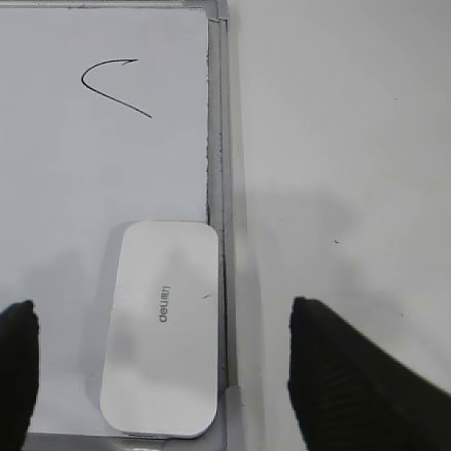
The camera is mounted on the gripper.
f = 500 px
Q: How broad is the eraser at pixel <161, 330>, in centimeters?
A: 6.1 centimetres.
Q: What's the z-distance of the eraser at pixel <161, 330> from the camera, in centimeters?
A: 27.9 centimetres.
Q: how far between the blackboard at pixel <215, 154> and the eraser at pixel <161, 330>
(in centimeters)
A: 17.3 centimetres.
